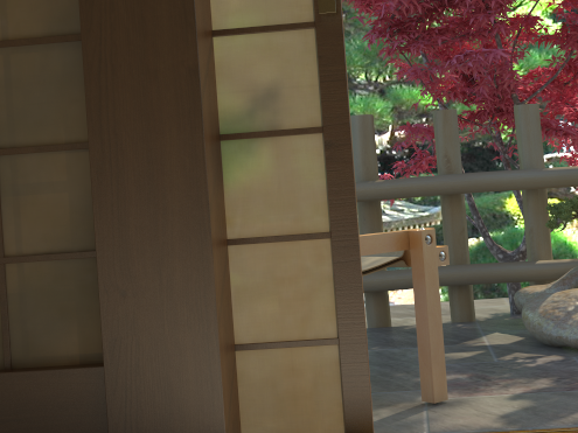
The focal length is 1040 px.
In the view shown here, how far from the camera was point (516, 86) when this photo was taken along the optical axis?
539 centimetres

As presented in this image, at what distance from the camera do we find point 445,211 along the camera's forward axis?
497cm

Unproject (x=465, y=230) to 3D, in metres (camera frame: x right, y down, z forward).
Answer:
(0.85, 0.07, 4.98)

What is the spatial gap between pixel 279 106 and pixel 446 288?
6.30 meters

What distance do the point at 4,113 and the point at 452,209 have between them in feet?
9.61

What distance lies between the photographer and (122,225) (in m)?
2.30

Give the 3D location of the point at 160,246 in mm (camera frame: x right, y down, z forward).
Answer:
(-281, 66, 2289)

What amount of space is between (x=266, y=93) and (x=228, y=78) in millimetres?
100

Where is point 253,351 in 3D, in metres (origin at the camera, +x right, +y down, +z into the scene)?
(-0.08, 0.32, 2.48)

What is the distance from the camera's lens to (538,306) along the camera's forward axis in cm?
417

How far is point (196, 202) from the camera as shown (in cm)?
228

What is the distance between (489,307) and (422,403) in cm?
305

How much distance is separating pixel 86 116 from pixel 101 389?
612 mm

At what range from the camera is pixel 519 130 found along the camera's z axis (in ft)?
16.2

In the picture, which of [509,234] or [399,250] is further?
[509,234]

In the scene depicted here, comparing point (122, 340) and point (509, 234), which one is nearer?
point (122, 340)

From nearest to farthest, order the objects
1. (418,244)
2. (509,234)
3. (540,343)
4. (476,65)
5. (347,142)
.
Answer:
1. (347,142)
2. (418,244)
3. (540,343)
4. (476,65)
5. (509,234)

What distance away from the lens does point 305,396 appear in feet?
8.10

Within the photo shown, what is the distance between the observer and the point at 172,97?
2274 millimetres

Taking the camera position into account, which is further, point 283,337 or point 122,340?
point 283,337

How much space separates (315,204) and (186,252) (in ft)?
1.15

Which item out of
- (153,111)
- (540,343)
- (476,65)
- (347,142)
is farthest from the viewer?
(476,65)

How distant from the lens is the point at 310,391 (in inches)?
97.2
